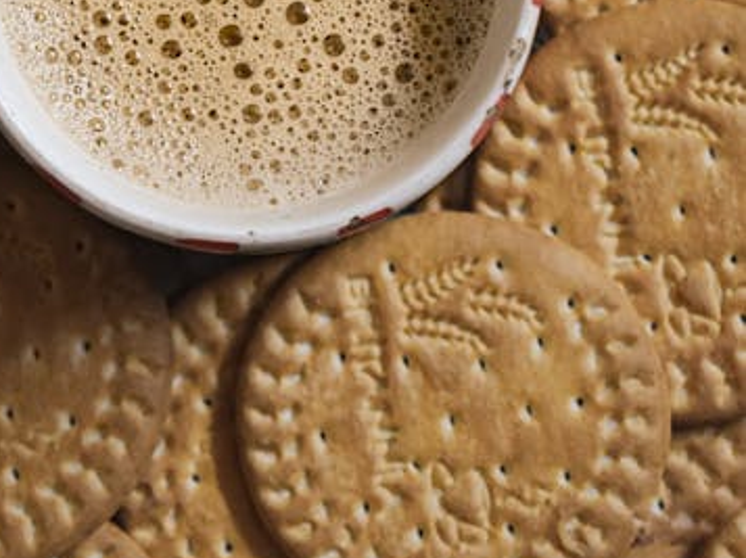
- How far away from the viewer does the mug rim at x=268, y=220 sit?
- ~37.8 centimeters
